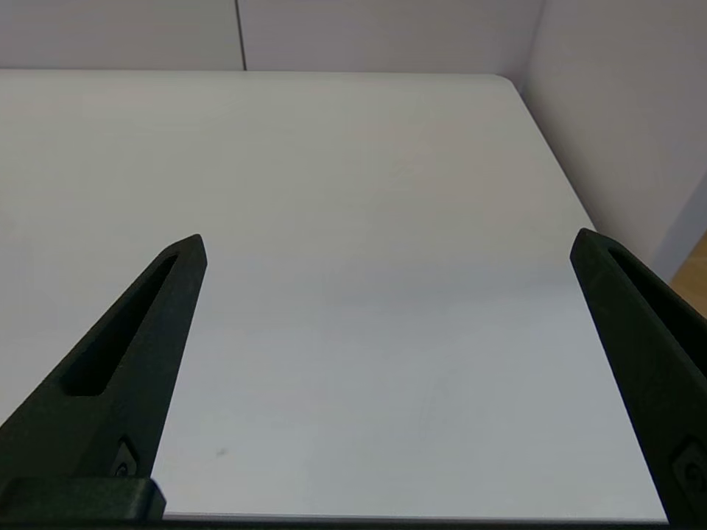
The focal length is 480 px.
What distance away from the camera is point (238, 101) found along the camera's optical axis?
23.85 inches

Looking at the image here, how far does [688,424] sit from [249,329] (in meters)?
0.287

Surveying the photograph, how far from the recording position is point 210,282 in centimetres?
36.7

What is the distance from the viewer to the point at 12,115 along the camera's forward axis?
567 mm

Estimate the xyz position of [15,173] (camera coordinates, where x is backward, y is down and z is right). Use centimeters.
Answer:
(-47.6, -9.4, -34.7)

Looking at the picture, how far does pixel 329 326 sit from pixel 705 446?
0.273 metres

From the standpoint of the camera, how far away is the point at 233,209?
0.438 meters

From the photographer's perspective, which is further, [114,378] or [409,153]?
[409,153]

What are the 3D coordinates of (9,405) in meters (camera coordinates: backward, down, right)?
(-0.282, 0.086, -0.210)

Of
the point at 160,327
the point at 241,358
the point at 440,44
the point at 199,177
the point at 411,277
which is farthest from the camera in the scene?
the point at 440,44

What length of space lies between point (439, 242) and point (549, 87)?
0.327 m

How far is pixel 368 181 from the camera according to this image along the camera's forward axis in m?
0.477

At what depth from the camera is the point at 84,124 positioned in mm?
552

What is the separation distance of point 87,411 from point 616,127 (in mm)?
497

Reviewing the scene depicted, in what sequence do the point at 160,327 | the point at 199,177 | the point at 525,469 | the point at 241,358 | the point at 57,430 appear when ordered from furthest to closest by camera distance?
the point at 199,177
the point at 241,358
the point at 525,469
the point at 160,327
the point at 57,430

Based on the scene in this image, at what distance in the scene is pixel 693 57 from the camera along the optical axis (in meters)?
0.350

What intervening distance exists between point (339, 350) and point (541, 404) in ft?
0.435

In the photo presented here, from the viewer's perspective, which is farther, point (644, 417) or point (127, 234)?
point (127, 234)

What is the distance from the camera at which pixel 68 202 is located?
440 millimetres

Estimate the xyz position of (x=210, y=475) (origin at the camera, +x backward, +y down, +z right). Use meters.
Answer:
(-0.256, 0.115, -0.079)

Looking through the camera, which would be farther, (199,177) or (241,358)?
(199,177)

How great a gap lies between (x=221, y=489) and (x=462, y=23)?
616mm

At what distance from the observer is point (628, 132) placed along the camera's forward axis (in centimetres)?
42.9
